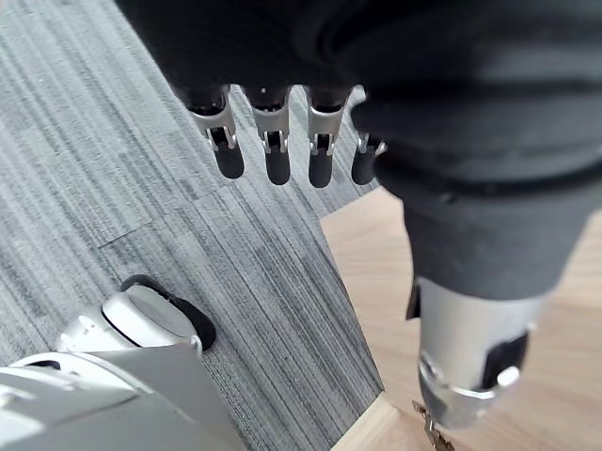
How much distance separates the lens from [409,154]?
0.050 meters

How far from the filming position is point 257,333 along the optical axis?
22.80 inches

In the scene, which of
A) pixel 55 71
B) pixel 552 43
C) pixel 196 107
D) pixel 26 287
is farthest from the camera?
pixel 55 71

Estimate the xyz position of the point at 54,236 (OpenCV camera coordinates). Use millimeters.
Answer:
(-431, 4, 481)

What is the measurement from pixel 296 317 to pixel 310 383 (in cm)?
14.0

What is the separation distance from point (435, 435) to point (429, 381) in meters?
0.589

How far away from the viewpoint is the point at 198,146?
23.88 inches

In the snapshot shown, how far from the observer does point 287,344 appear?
59.8 cm

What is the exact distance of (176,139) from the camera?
590 millimetres

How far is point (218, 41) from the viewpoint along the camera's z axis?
59 millimetres

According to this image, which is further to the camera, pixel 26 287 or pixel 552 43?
pixel 26 287

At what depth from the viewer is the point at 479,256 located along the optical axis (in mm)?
48

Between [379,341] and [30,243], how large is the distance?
25.12 inches

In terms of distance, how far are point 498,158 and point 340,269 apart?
0.576 metres

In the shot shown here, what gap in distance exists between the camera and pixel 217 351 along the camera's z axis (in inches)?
21.43

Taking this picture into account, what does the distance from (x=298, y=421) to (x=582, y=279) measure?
541 millimetres

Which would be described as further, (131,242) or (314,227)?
(314,227)

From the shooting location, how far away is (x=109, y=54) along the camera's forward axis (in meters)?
0.571

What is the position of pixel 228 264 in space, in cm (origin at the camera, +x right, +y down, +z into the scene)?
(-16.7, 6.2, 58.3)

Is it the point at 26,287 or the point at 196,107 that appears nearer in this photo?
the point at 196,107

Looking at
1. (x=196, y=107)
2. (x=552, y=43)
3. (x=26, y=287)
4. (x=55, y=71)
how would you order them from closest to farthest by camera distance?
1. (x=552, y=43)
2. (x=196, y=107)
3. (x=26, y=287)
4. (x=55, y=71)

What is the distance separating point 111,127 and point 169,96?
13.3 centimetres

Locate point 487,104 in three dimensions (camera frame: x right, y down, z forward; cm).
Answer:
(2.3, -1.7, 3.7)
